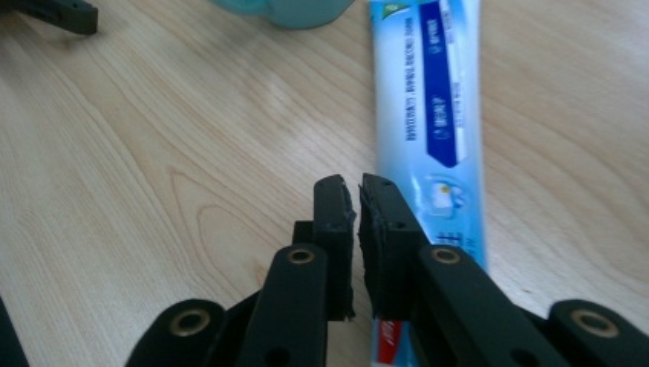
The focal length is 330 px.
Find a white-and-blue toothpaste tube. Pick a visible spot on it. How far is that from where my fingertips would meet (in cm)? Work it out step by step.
Where the fingertips would meet: at (350, 202), depth: about 11.2 cm
White-and-blue toothpaste tube: at (424, 29), depth: about 14.7 cm
Ahead = object depth - fingertip depth = 14.7 - 11.2 = 3.5 cm
Right of the fingertips: about 3.6 cm
Down from the fingertips: about -7.4 cm
Straight-line distance = sqrt(ahead^2 + right^2 + down^2) = sqrt(3.5^2 + 3.6^2 + (-7.4)^2) = 8.9 cm
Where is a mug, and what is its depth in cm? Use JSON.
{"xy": [290, 16], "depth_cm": 18.6}
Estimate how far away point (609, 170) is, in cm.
13.6
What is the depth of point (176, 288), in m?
0.149
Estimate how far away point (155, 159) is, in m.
0.178
